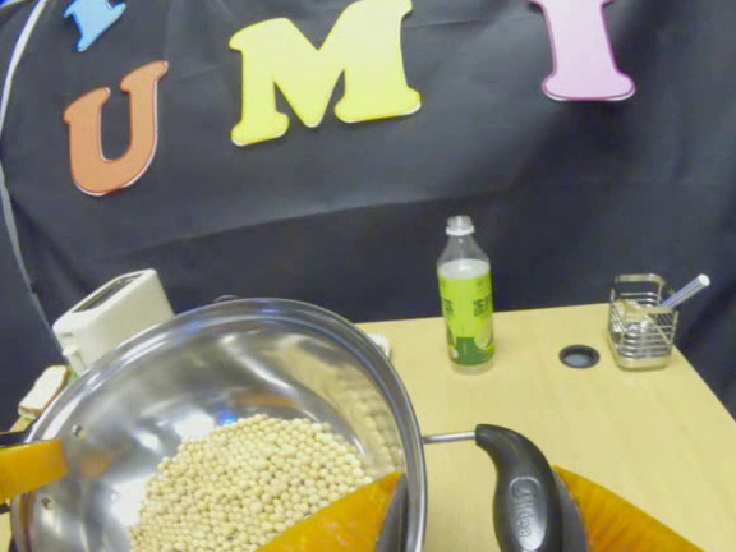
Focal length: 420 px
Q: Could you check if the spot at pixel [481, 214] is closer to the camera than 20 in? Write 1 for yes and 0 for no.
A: 0
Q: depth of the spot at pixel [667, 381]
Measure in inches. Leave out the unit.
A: 14.9
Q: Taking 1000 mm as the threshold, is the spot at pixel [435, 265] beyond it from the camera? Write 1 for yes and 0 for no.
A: 0
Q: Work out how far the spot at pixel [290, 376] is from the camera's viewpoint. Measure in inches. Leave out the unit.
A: 9.3
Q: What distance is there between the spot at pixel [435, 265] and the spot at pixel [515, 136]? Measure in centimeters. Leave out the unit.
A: 30.3
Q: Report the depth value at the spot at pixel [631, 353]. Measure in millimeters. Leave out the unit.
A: 414
